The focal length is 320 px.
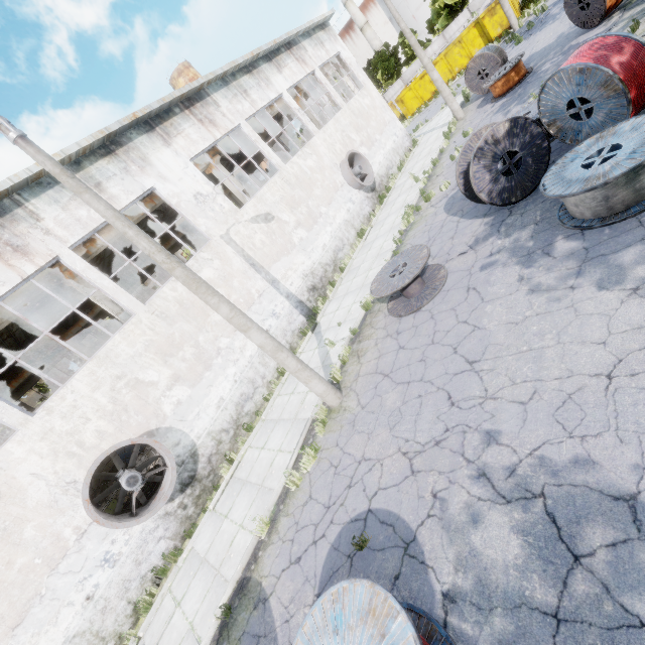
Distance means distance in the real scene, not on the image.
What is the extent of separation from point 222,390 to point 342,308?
548 cm

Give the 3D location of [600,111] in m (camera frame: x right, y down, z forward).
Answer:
(6.30, -4.79, 7.32)

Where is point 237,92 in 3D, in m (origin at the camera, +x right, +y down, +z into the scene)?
(-4.00, -10.82, 15.15)

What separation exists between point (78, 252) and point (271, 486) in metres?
11.2

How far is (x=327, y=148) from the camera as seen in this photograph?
59.6ft

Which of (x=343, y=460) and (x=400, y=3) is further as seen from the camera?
(x=400, y=3)

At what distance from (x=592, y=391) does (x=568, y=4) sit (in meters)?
18.7

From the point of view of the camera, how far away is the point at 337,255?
652 inches

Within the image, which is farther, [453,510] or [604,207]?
[604,207]

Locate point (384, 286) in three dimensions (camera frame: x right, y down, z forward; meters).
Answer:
(1.79, -1.03, 9.30)

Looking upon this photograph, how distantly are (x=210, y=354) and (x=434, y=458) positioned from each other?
27.8 ft

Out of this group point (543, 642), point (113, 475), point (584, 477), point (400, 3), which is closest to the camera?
point (543, 642)

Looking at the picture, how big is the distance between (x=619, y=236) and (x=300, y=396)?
856 cm

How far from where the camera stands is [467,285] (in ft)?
26.3

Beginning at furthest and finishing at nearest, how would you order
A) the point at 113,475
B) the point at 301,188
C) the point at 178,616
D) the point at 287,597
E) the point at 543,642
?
the point at 301,188 → the point at 113,475 → the point at 178,616 → the point at 287,597 → the point at 543,642

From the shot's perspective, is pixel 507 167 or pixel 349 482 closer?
pixel 349 482

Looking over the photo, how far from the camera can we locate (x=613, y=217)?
607cm

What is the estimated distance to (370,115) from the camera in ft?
71.5

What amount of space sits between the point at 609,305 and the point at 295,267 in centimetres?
1147

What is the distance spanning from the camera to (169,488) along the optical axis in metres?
9.18

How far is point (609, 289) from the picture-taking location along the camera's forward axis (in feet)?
17.1

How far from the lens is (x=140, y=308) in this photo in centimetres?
1043

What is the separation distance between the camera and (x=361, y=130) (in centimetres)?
2069
